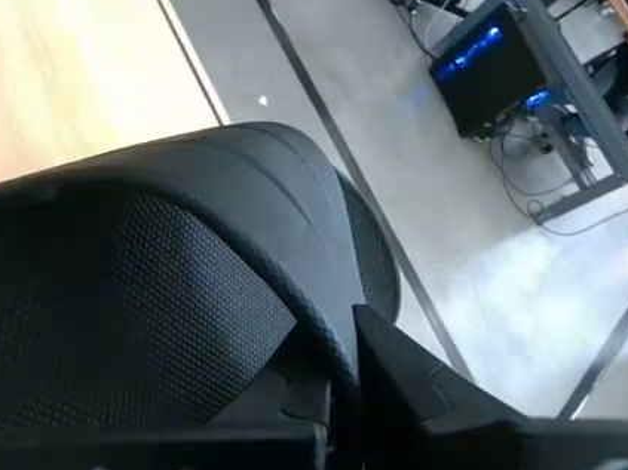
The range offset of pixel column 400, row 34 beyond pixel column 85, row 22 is 251.3 centimeters.
